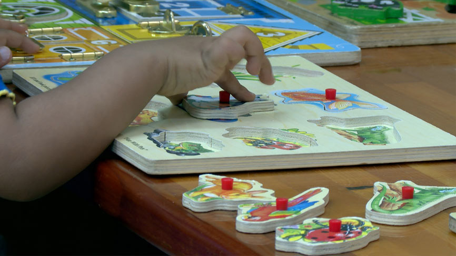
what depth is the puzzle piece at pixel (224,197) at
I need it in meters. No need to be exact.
0.81 meters
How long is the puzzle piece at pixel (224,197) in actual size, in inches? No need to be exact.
3 inches
